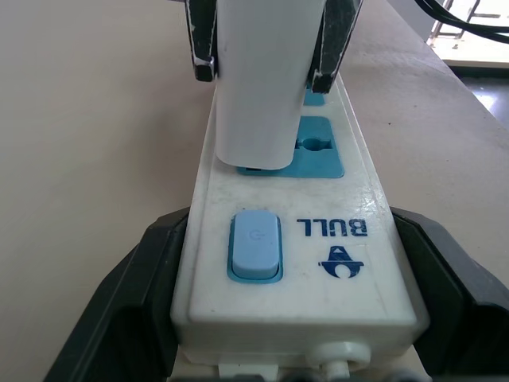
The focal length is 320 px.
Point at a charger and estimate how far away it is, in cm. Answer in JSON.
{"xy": [259, 95], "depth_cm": 7.6}
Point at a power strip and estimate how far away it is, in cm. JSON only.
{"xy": [350, 182], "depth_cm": 9.5}
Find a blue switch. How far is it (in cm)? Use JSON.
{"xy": [256, 246], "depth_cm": 7.5}
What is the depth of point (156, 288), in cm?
6.3
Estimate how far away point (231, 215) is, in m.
0.085
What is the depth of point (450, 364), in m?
0.064
